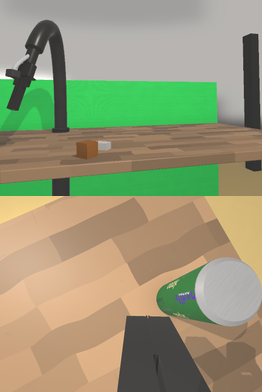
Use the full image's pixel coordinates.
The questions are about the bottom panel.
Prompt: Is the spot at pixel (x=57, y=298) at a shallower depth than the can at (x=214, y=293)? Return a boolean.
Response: False

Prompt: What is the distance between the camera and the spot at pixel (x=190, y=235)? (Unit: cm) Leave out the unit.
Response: 25.1

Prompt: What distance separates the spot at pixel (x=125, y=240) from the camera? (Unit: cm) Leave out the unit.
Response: 24.3

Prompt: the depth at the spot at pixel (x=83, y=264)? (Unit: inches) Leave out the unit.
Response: 9.3

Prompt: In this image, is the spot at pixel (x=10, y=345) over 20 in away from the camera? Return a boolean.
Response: False

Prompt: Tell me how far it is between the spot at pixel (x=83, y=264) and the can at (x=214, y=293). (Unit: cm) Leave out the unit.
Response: 19.5

